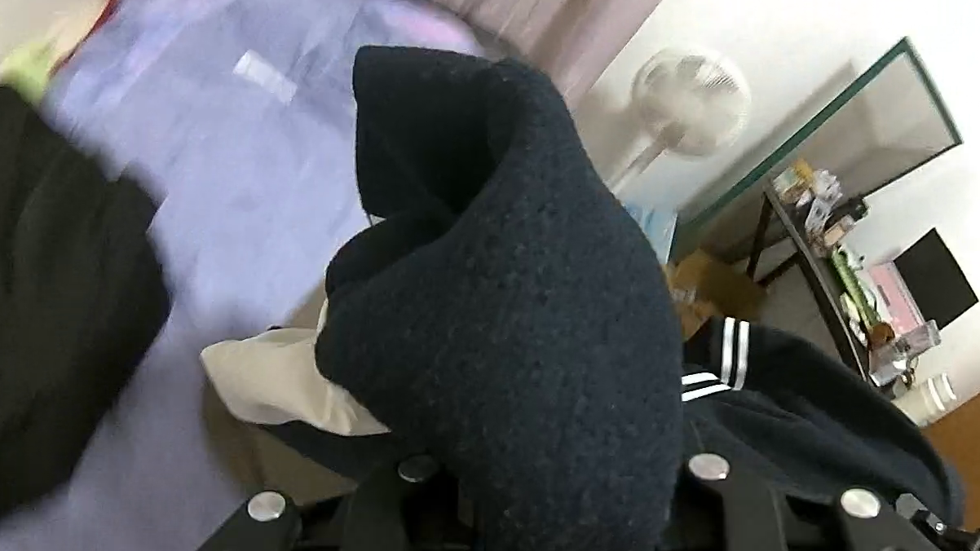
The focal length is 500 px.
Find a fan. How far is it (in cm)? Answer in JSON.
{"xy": [688, 99], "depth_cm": 128.0}
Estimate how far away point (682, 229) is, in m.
1.843
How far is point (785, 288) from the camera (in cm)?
199.8
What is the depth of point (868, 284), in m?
1.519
